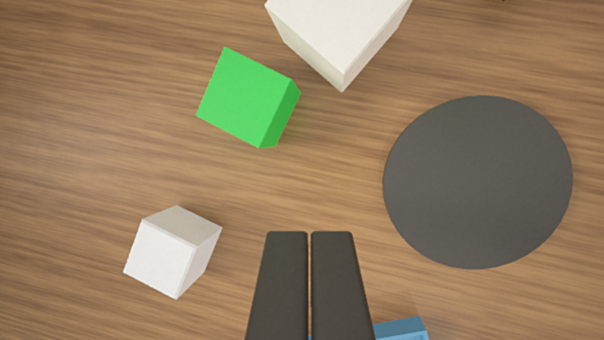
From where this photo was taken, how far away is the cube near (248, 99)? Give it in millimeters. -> approximately 126 mm
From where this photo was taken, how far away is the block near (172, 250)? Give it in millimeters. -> approximately 142 mm
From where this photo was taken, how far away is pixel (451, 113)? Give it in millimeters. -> approximately 145 mm
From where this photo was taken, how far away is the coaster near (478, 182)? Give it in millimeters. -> approximately 147 mm
